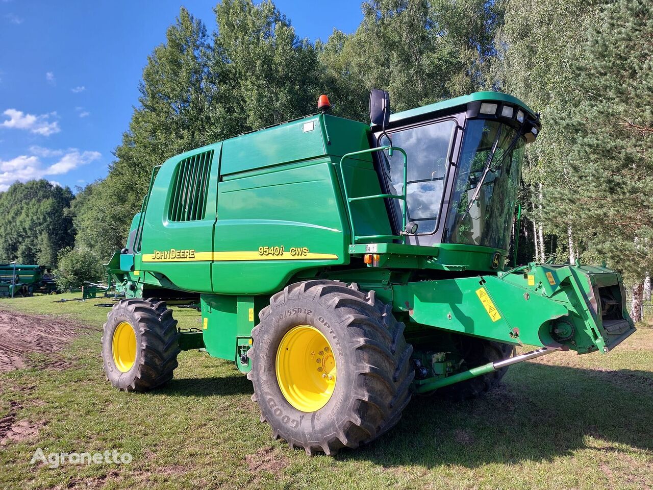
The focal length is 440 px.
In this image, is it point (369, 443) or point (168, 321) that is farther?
point (168, 321)

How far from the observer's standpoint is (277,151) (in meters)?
5.00

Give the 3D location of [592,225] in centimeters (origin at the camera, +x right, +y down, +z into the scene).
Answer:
(739, -55, 1234)

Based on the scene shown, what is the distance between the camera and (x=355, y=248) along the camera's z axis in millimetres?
4082

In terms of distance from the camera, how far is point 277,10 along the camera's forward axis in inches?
1010

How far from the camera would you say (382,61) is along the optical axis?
28.7 m

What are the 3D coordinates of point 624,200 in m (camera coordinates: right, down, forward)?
(7.76, -1.16, 11.58)

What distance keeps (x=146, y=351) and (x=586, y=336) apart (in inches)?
195

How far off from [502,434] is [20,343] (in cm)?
1030

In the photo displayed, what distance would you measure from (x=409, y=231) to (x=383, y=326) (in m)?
1.14

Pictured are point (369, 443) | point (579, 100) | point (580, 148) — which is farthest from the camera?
point (579, 100)

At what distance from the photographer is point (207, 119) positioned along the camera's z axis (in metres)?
24.1

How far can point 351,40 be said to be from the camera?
101 ft

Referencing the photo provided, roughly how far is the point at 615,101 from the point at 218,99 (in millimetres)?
18914

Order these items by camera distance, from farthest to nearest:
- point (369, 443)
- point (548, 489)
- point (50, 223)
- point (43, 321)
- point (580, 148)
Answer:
1. point (50, 223)
2. point (43, 321)
3. point (580, 148)
4. point (369, 443)
5. point (548, 489)

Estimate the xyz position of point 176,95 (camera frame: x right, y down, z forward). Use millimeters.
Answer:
(-8190, -8162, 24281)

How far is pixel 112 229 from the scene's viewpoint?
121 ft

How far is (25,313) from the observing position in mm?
17234

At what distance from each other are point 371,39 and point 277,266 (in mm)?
28469

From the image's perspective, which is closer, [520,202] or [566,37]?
[520,202]

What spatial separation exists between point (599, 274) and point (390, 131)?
251cm

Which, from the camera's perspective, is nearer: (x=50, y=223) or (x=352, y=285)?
(x=352, y=285)

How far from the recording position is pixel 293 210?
4691 millimetres
